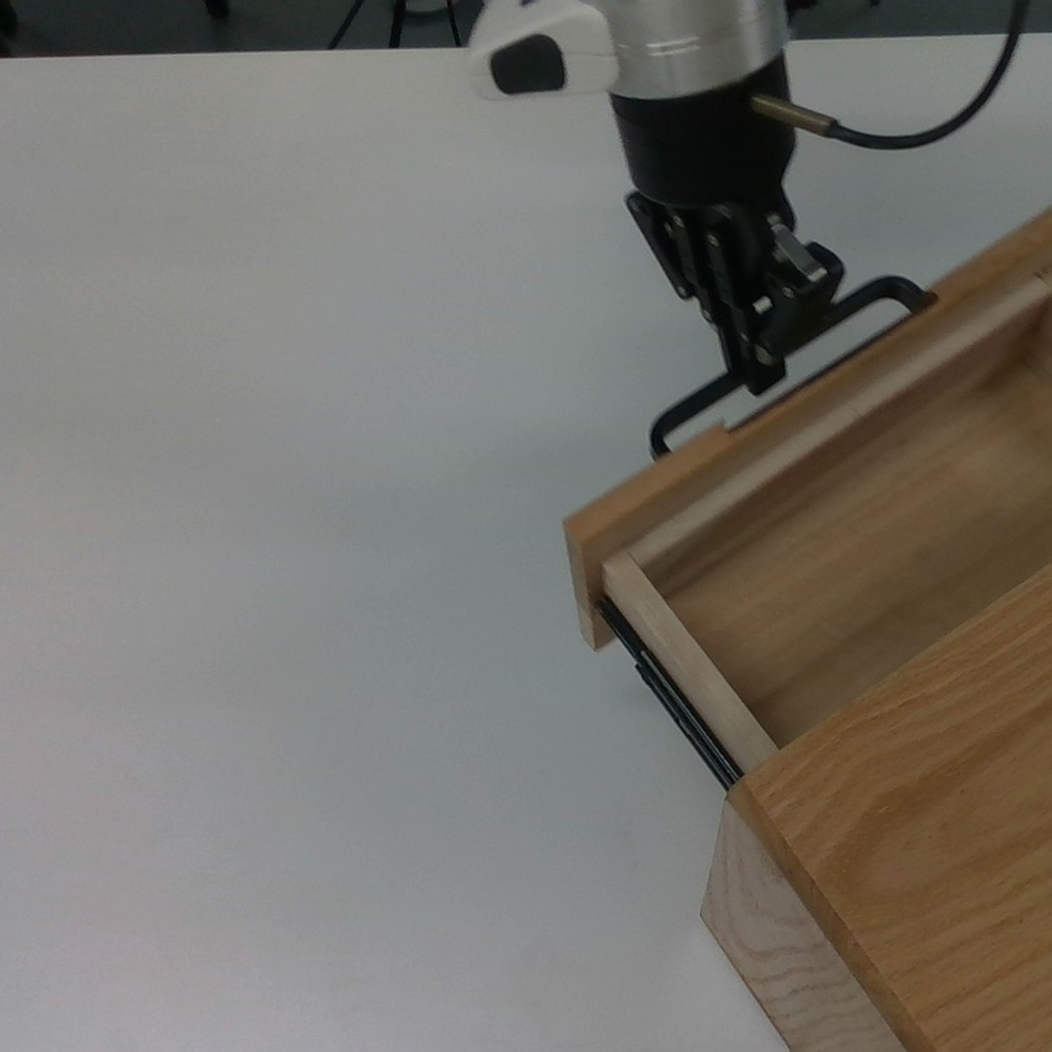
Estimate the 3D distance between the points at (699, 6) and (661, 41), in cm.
1.9
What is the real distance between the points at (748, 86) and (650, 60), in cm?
4.8
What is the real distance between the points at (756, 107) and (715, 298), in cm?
11.7
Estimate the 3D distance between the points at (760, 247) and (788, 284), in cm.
2.1
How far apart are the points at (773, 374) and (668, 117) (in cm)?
15.9
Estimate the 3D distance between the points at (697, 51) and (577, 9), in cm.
4.8
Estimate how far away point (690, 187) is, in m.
0.541
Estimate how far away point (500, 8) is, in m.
0.526
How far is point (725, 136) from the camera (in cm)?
52.6
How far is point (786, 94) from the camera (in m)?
0.540
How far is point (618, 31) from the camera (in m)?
0.490
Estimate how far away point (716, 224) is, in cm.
58.1
